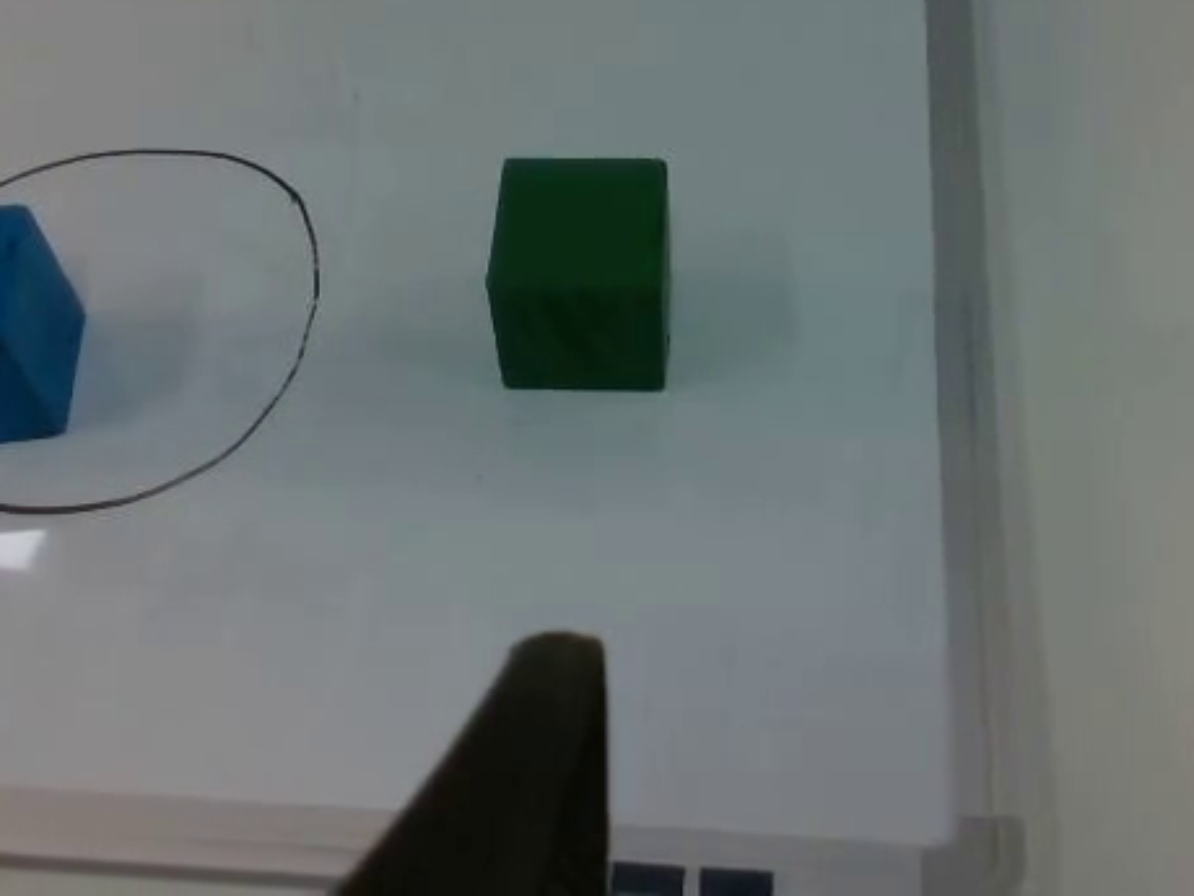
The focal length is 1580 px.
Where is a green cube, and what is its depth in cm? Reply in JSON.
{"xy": [582, 235], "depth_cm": 44.6}
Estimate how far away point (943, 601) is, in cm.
42.5
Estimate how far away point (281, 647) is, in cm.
42.5
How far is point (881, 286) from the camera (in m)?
0.496
